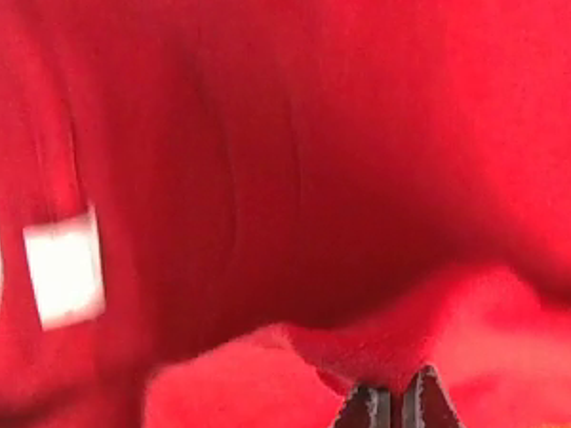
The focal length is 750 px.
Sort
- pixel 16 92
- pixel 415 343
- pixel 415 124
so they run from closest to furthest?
pixel 16 92 < pixel 415 124 < pixel 415 343

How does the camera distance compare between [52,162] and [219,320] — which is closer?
[52,162]

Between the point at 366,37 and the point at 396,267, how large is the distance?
8.3 centimetres

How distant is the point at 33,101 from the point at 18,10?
2.3cm

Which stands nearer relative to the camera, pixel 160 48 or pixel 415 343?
pixel 160 48

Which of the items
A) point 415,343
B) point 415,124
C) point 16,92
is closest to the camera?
point 16,92

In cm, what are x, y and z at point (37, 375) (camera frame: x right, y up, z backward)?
(-8.2, -5.4, -26.0)

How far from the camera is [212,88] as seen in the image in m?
0.215

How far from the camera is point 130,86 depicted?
0.212 m

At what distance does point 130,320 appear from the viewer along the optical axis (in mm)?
257

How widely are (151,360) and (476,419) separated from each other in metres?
0.139

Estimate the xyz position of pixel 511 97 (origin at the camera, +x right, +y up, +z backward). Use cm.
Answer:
(7.1, 3.7, -23.2)

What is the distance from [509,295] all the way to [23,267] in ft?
0.526

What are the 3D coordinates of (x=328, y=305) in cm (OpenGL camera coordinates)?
(1.5, -3.2, -26.4)

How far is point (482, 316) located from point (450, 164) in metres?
0.057

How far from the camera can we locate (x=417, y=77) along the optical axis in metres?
0.223

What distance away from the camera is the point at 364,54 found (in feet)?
0.711

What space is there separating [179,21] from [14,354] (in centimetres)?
12.4

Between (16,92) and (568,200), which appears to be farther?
(568,200)

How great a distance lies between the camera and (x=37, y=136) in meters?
0.214

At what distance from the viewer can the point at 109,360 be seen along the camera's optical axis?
263 mm

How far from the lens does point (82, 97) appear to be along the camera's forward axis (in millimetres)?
211

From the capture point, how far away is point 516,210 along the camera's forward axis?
10.01 inches
